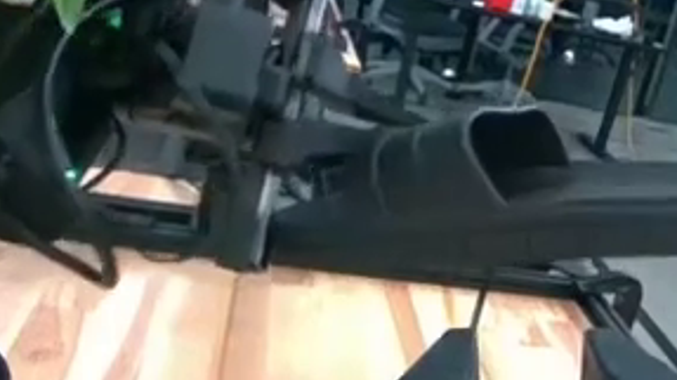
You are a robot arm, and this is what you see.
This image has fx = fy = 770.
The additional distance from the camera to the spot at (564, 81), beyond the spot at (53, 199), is 474.9cm.
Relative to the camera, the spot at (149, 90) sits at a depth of 37.8cm.
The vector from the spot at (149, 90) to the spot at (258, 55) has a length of 5.4cm.
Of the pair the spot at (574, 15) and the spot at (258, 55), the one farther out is the spot at (574, 15).
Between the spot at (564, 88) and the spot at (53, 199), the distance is 509.8cm.
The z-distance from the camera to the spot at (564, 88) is 513.3cm.
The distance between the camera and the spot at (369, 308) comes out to 70.2cm.
